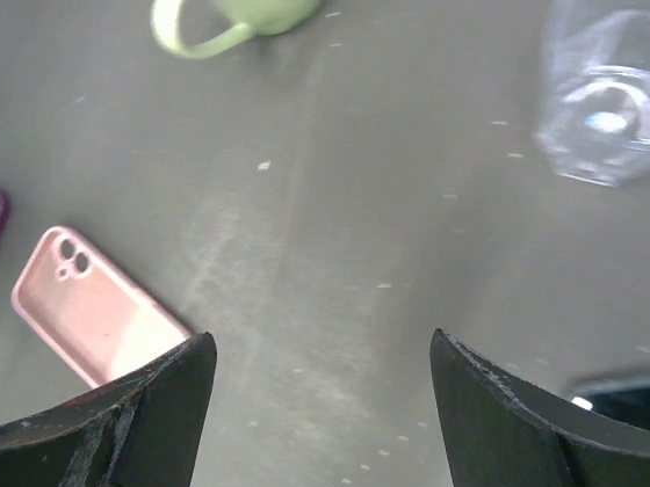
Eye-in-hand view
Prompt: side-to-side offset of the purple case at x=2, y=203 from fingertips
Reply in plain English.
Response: The left/right displacement of the purple case at x=2, y=203 relative to the tool tip is 0.260 m to the left.

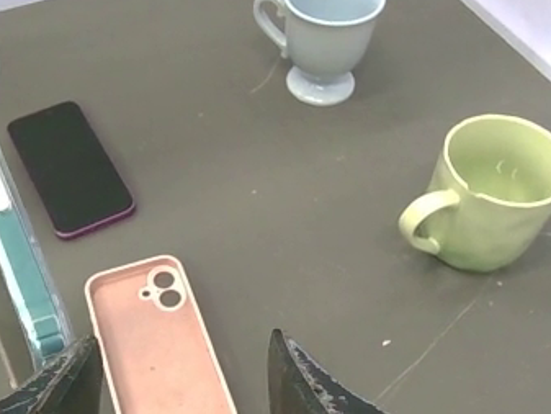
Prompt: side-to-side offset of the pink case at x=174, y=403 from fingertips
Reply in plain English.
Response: The left/right displacement of the pink case at x=174, y=403 relative to the tool tip is 0.014 m to the left.

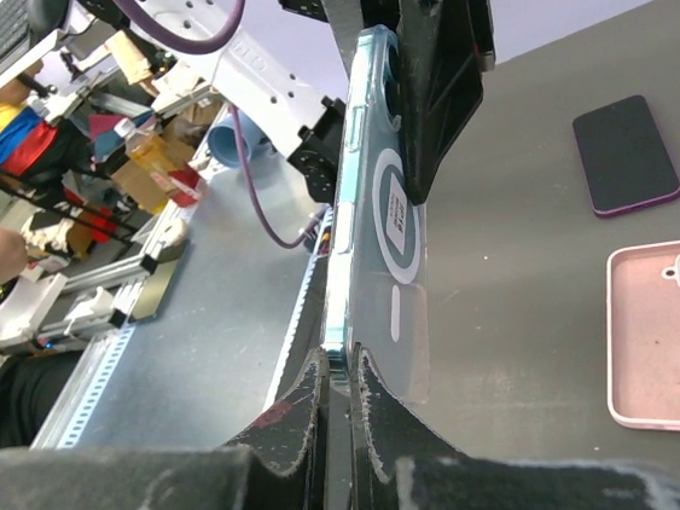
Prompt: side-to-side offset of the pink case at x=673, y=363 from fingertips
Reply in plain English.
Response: The left/right displacement of the pink case at x=673, y=363 relative to the tool tip is 0.225 m to the right.

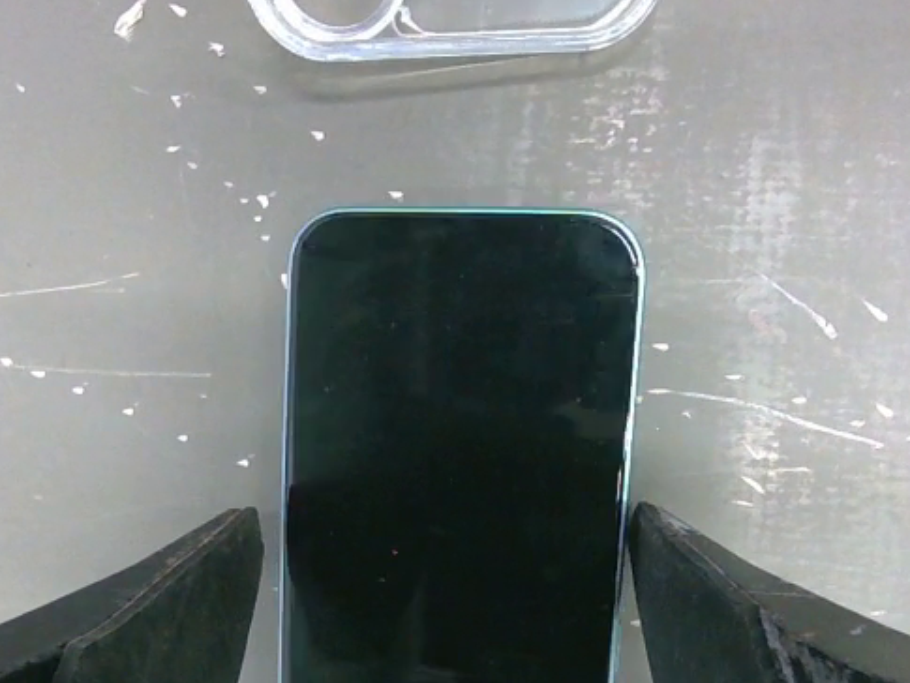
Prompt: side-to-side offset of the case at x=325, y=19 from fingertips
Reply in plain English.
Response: The left/right displacement of the case at x=325, y=19 relative to the tool tip is 0.024 m to the left.

